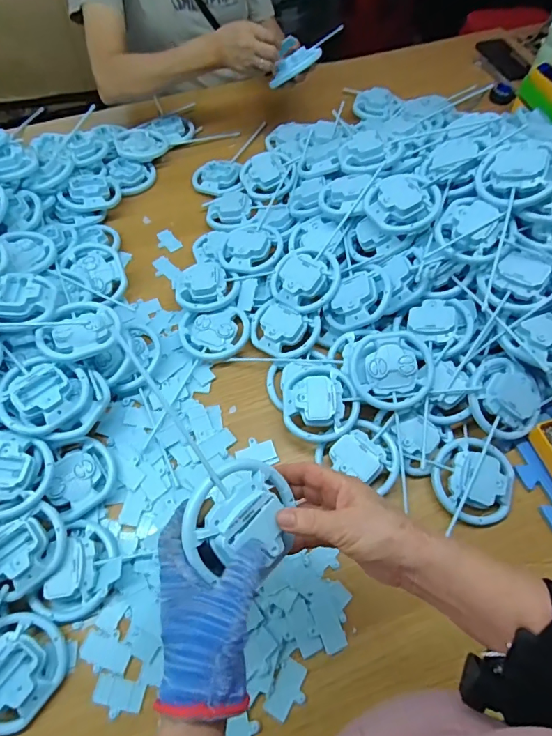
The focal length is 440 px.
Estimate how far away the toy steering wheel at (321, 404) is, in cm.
57.6
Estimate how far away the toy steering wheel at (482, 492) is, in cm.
54.7
